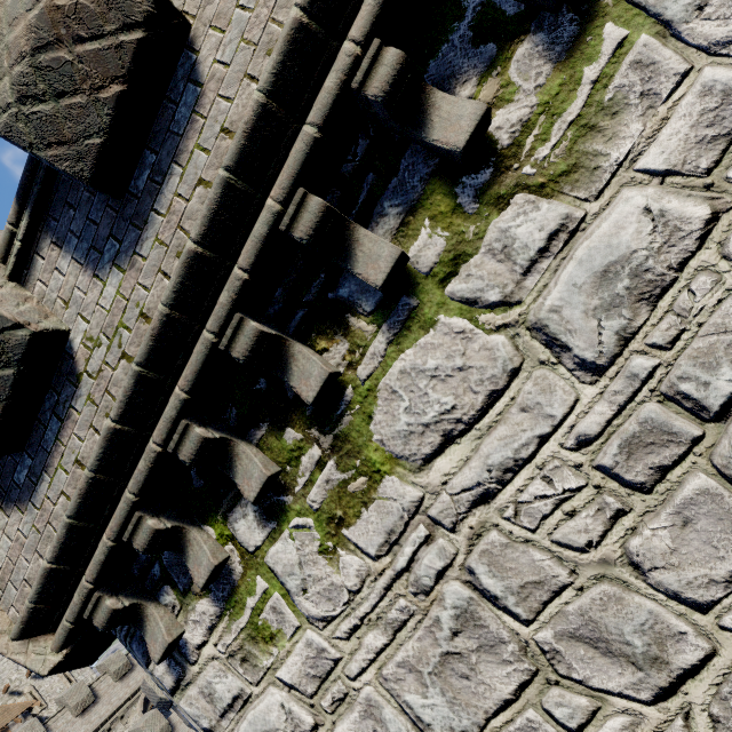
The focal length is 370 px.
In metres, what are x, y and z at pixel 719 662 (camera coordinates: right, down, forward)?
(2.09, 1.75, 2.16)

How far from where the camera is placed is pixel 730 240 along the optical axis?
2.05 m

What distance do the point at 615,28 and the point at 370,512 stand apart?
3.54 meters

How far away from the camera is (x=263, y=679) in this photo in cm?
324

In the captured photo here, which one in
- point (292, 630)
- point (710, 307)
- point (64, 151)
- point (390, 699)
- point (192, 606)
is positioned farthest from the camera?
point (192, 606)

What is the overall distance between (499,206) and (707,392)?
1666 millimetres

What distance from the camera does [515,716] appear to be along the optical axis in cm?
255

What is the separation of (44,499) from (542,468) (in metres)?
4.29

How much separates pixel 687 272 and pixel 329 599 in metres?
3.38

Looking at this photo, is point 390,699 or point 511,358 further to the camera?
point 390,699

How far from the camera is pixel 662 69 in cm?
212

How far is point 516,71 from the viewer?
237 cm

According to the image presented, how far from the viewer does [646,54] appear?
2141mm

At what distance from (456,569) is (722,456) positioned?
177 centimetres

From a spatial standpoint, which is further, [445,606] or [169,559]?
[169,559]

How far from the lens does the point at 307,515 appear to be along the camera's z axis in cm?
302

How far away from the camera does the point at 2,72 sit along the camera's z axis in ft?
8.20

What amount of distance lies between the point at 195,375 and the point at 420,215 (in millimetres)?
2075

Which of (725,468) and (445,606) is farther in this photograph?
(445,606)

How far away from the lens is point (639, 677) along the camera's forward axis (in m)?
2.30

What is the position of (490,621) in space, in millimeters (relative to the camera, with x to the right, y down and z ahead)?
(875, 1803, 2582)

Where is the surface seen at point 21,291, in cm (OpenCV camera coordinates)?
(-307, -67, 325)

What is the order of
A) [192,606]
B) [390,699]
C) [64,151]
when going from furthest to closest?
[192,606] > [390,699] > [64,151]
